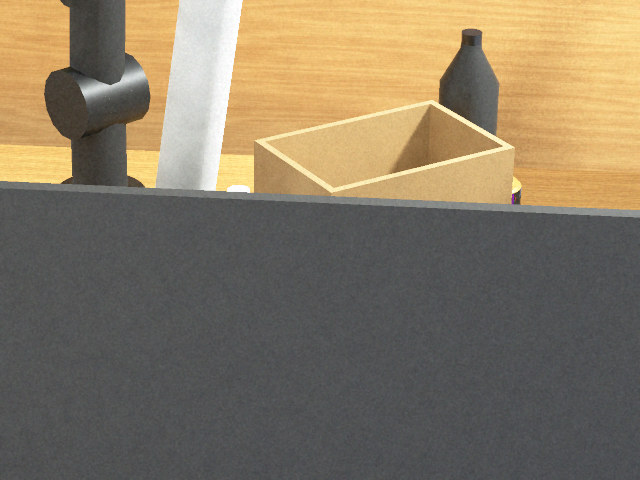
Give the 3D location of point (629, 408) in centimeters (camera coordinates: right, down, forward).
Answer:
(37.0, 20.2, 255.8)

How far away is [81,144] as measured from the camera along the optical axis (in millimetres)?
3177

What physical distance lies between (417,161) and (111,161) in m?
0.459

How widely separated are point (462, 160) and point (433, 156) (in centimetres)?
20.8

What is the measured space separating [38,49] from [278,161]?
77.2 centimetres

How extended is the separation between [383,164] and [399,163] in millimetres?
28

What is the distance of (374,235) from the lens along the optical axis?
2482 mm

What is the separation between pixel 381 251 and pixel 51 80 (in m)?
0.849

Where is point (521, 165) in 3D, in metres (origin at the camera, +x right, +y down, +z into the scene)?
(0.336, -0.124, 3.561)

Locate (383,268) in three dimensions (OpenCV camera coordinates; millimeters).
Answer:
(74, 33, 2500)

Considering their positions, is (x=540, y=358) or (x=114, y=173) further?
(x=114, y=173)

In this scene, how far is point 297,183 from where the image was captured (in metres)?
2.880

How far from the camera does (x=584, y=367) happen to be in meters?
2.538

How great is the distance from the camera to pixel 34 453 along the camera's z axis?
104.17 inches

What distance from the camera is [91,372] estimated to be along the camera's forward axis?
8.496 ft

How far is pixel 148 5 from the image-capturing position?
348.5cm

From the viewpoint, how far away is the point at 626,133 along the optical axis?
11.557 feet

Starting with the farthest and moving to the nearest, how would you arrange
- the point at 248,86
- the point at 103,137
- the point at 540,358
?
the point at 248,86, the point at 103,137, the point at 540,358

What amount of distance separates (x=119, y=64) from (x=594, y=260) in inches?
37.03

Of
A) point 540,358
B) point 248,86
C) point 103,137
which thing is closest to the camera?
point 540,358

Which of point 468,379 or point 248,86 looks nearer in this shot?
point 468,379

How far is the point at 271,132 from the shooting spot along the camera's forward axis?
3.568 meters

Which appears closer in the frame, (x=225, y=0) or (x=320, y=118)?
(x=225, y=0)
